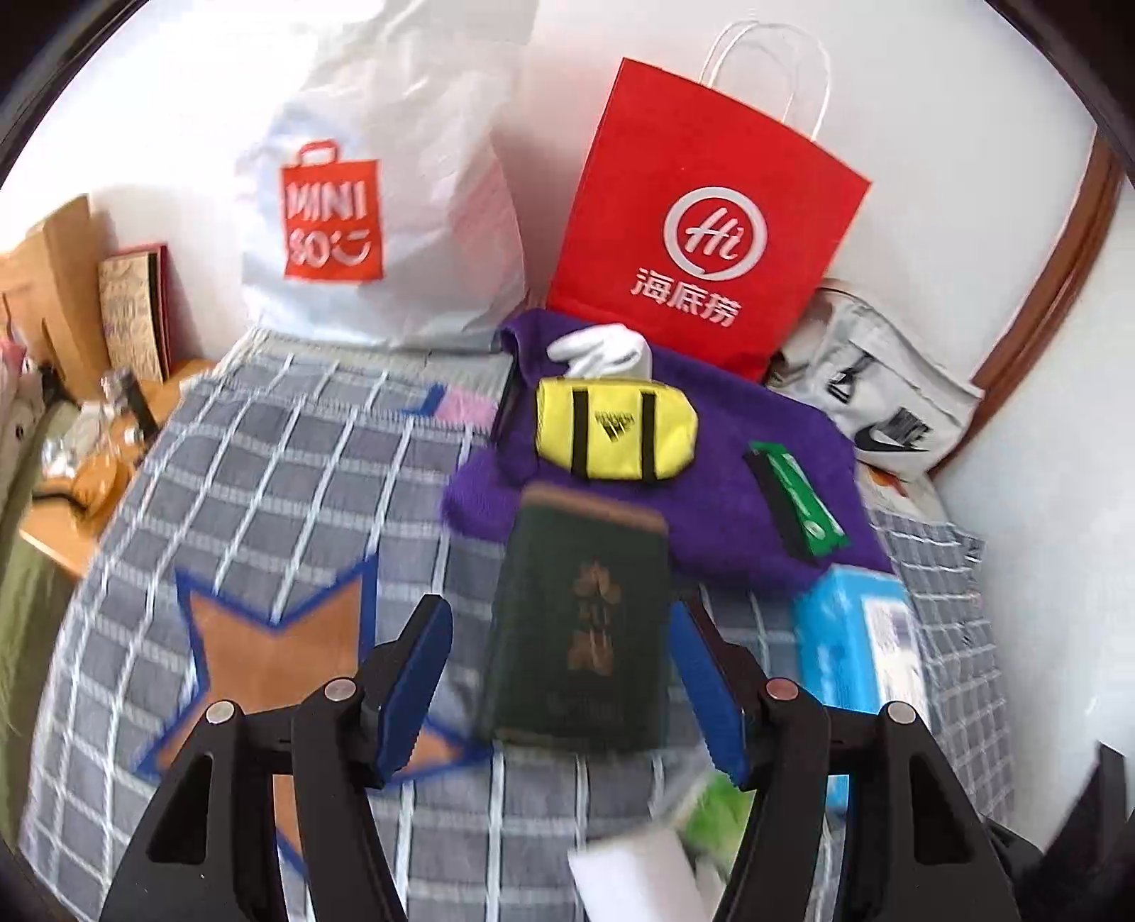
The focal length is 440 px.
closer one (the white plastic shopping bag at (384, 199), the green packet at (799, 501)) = white plastic shopping bag
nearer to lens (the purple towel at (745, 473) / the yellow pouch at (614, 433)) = yellow pouch
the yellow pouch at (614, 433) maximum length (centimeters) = 11
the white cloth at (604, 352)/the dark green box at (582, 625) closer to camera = dark green box
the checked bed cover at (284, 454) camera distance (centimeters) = 25
